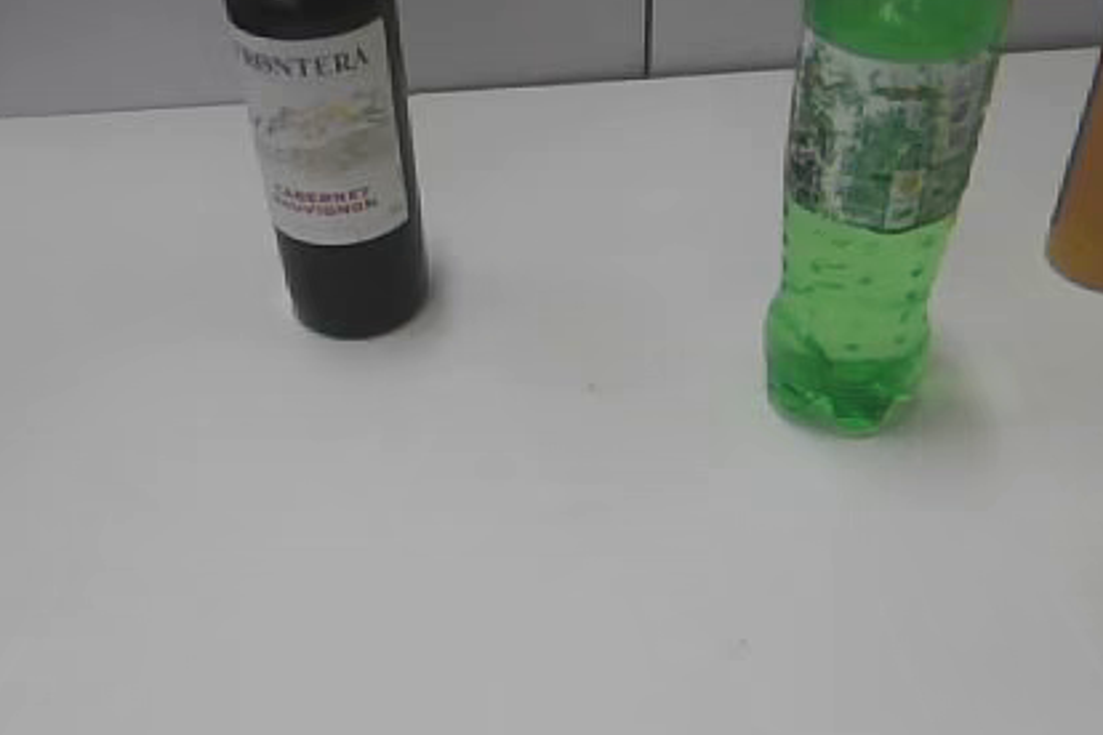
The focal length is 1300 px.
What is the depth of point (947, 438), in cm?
51.2
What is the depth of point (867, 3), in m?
0.385
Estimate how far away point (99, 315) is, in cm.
56.9
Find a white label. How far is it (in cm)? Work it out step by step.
Location: (321, 99)
Endpoints: (311, 42), (338, 243)
Size in the image = √((338 − 311)² + (243 − 42)²) = 203 px
Physical size ≈ 8.0 cm
Distance = focal length × physical size / size in the image = 1300 × 8.0 / 203 = 51.2 cm
